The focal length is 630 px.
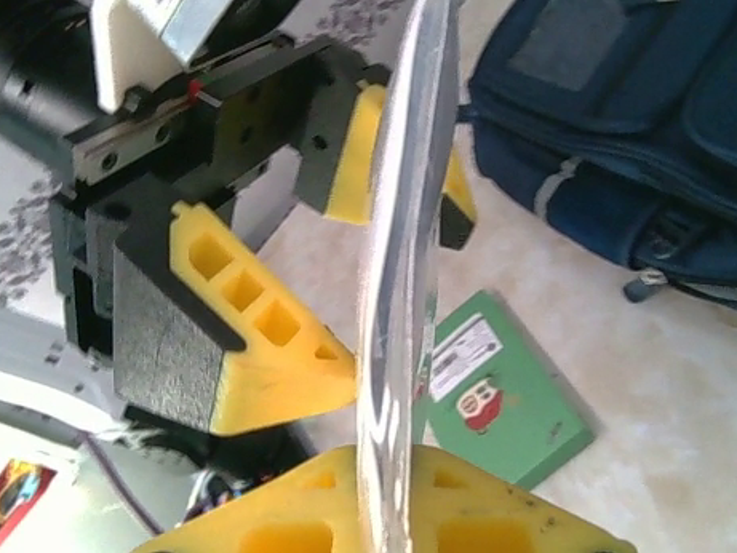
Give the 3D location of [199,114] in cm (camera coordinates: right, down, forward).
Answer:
(-4.9, -4.7, 18.2)

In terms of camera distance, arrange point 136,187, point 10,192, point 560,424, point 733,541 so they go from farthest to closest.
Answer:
point 10,192, point 560,424, point 733,541, point 136,187

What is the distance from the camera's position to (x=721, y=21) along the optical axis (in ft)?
1.188

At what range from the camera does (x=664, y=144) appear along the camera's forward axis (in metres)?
0.369

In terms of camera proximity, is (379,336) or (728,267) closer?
(379,336)

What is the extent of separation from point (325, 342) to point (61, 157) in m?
0.085

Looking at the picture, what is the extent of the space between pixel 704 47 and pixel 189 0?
33.9 cm

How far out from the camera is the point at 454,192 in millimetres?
218

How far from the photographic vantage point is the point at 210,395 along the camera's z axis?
0.507 feet

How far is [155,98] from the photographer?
7.01 inches

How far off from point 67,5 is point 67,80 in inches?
1.42

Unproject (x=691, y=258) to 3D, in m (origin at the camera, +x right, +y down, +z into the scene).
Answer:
(0.188, -0.011, 0.359)

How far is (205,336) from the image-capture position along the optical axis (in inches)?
5.63

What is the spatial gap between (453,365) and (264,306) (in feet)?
1.093

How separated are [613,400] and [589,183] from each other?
5.70 inches

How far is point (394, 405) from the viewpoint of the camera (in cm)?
6.6

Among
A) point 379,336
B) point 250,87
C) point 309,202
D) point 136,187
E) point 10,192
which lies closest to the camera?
point 379,336

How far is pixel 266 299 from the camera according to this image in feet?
0.510

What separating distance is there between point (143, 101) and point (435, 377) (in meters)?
0.347

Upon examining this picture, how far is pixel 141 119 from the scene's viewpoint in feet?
0.571

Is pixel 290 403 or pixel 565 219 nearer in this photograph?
pixel 290 403

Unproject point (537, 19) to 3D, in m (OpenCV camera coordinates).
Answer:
(0.132, -0.200, 0.477)

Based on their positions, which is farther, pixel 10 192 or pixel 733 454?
pixel 10 192
